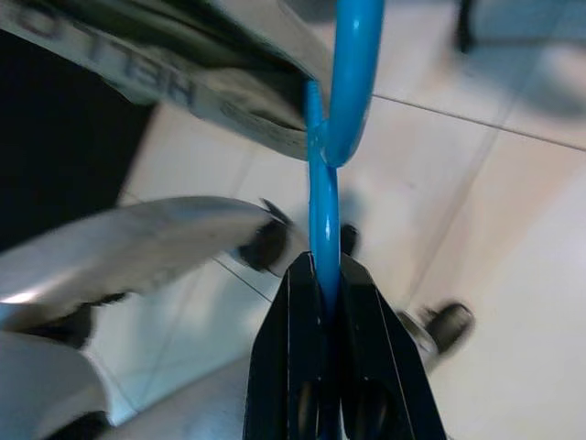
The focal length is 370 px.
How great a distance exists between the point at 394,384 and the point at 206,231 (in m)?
0.376

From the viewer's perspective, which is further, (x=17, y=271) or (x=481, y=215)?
(x=481, y=215)

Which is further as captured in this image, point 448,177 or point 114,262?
point 448,177

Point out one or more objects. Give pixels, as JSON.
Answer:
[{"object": "blue wire", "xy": [322, 230]}]

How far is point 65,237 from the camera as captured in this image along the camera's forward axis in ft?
1.149

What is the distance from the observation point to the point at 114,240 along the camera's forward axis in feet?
1.180

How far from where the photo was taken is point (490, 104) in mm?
710

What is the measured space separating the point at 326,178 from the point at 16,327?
0.347 meters

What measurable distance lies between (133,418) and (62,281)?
156mm

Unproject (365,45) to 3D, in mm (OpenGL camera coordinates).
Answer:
(13, 30, -64)

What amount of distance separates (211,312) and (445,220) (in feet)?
2.007

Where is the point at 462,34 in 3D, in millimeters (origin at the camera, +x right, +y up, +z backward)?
(349, 372, -745)

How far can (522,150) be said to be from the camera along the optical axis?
667 mm

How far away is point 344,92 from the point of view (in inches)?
2.66

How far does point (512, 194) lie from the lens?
662 mm

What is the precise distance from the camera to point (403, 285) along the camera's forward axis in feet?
2.406

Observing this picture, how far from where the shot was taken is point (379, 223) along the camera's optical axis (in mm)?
781

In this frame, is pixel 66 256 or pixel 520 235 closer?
pixel 66 256
